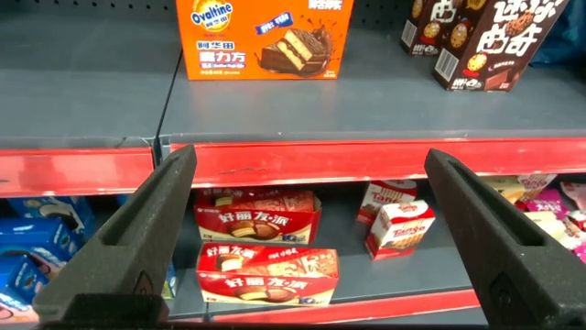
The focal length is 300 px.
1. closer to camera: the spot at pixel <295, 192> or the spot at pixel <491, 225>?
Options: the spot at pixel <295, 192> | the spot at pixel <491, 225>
the spot at pixel <491, 225>
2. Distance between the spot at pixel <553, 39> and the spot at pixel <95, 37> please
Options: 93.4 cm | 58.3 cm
58.3 cm
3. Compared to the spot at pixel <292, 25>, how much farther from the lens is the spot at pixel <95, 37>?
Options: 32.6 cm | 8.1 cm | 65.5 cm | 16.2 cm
8.1 cm
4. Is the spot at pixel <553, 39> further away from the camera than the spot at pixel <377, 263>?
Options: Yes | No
No
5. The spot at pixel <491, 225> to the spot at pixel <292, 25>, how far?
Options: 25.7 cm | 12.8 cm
25.7 cm
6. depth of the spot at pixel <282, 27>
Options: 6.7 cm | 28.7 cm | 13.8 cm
28.7 cm
